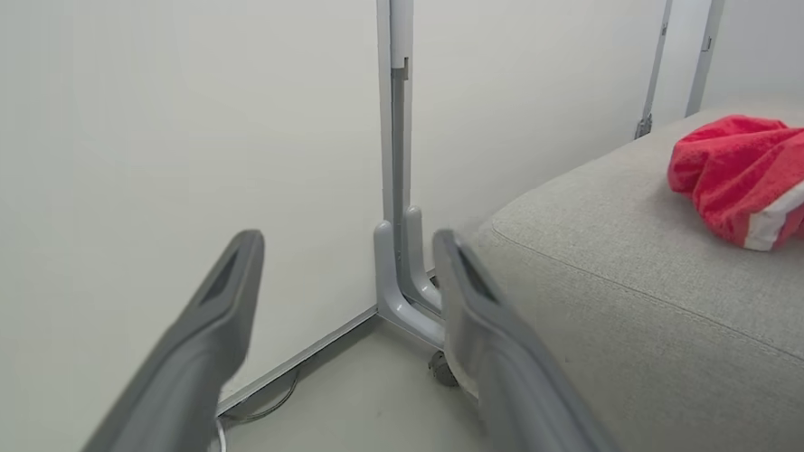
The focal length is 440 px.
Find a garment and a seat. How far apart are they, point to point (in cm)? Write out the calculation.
Garment: pixel (779, 181), depth ≈ 35.4 cm
Seat: pixel (750, 359), depth ≈ 32.8 cm
Gap in the image plane ≈ 14.7 cm
Depth gap = 35.4 − 32.8 = 2.6 cm
Total distance = √(gap in the image plane² + depth gap²) = √(14.7² + 2.6²) = 14.9 cm
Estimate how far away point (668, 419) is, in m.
0.37
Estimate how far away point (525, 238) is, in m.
0.50
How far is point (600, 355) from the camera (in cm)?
41.3
